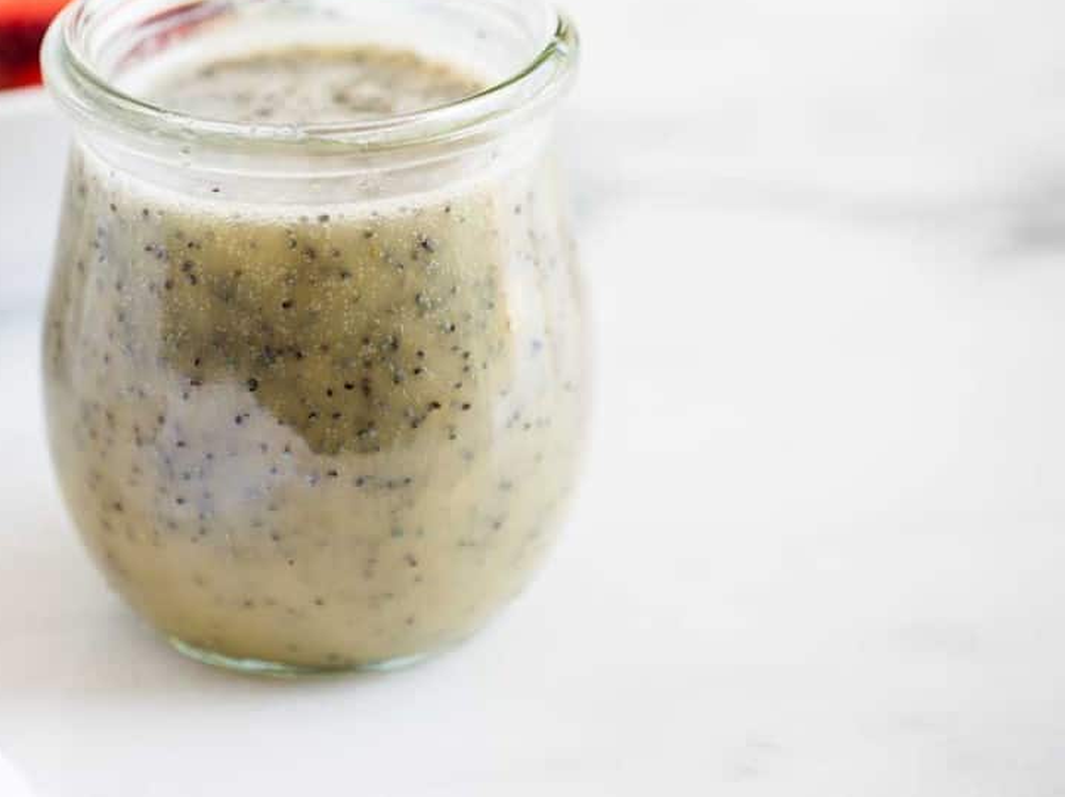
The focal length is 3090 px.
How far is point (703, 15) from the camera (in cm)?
60.0
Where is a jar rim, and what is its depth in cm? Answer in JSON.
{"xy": [321, 137], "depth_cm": 36.9}
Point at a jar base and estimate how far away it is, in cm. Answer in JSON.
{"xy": [288, 666], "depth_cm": 40.3}
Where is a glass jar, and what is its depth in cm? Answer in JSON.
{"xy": [315, 307], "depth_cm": 37.6}
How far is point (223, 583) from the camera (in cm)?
39.1
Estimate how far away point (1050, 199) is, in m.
0.520
